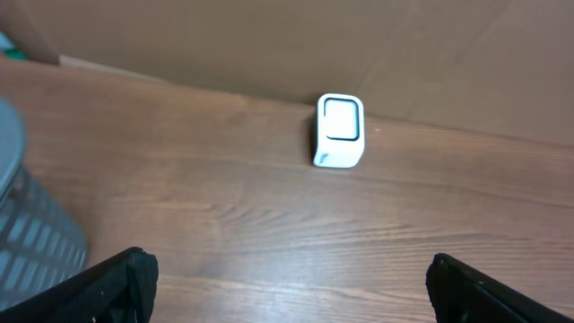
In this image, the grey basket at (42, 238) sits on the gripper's left.
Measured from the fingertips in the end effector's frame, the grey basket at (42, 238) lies 0.245 m to the left, 0.123 m down and 0.154 m forward.
